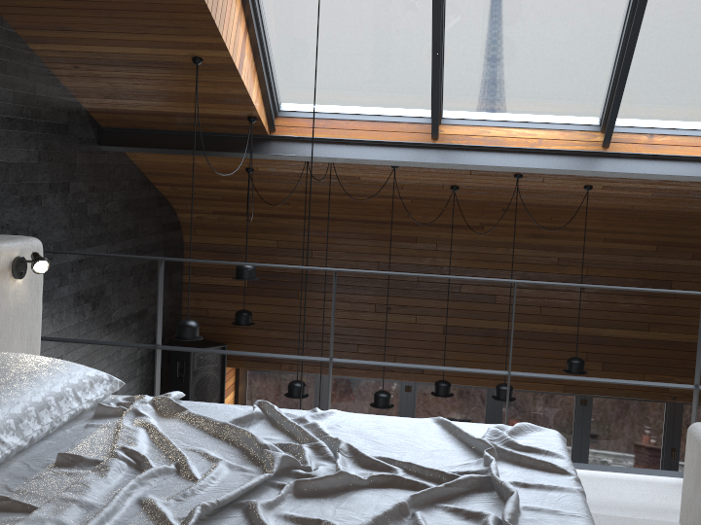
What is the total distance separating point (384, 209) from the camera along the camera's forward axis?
328 inches

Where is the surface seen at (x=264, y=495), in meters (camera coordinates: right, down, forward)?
(-0.21, 0.57, 2.12)

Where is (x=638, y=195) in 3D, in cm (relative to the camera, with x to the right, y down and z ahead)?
(247, -57, 734)

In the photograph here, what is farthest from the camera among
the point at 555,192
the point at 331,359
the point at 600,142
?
the point at 555,192

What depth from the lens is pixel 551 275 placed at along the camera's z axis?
29.0 ft

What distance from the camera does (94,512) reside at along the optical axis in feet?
6.49

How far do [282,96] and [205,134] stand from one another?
696 mm

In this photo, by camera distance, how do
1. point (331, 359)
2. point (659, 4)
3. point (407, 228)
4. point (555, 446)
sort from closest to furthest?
point (555, 446) < point (331, 359) < point (659, 4) < point (407, 228)

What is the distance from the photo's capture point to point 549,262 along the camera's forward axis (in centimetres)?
879

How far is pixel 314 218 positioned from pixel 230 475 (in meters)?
6.58

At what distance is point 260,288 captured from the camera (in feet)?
30.4

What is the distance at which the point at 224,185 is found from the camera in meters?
8.10

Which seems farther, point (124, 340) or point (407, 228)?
point (407, 228)

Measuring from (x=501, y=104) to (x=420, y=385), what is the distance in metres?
3.98

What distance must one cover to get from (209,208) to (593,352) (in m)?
4.20

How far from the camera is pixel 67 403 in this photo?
259 cm

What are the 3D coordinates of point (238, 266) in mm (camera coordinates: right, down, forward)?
(-859, 32, 6633)

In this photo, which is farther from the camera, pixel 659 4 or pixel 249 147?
pixel 249 147

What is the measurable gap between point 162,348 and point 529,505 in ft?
9.46

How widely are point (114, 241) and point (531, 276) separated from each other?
414cm

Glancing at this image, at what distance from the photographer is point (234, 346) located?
30.7 feet

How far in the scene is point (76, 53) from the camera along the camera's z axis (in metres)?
5.83

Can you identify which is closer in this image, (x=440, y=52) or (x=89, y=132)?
(x=440, y=52)
